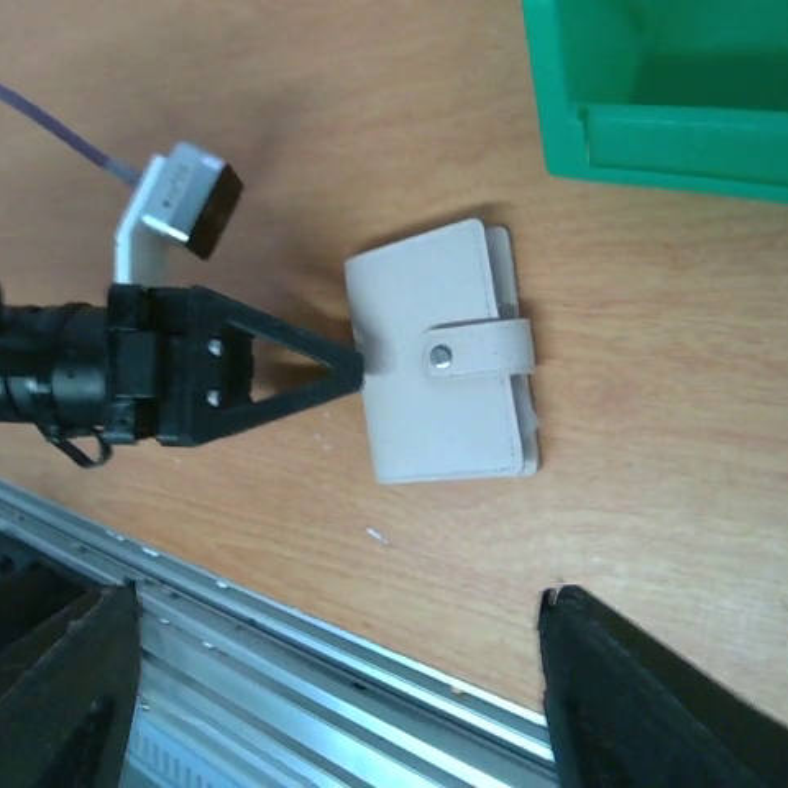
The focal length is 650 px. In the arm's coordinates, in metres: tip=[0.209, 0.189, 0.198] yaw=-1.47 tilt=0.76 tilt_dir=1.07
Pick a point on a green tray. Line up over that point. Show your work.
Green tray: pixel (619, 58)
Going straight down, the gripper lands at: (645, 459)
Offset right in the picture ≈ -0.006 m
Offset up in the picture ≈ 0.141 m
Picture right, in the arm's axes = (cos(yaw), sin(yaw)) = (cos(-1.47), sin(-1.47)) = (0.101, -0.995)
Picture up, in the arm's axes = (-sin(yaw), cos(yaw)) = (0.995, 0.101)
Move = offset right * picture right + offset up * picture up = -0.006 * (0.101, -0.995) + 0.141 * (0.995, 0.101) = (0.140, 0.020) m
New position = tip + move = (0.209, 0.189) + (0.140, 0.020) = (0.349, 0.209) m
Distance to move = sqrt(0.140^2 + 0.020^2) = 0.141 m
Lined up before the move (within 0.02 m)? 0.141 >= 0.02, so no
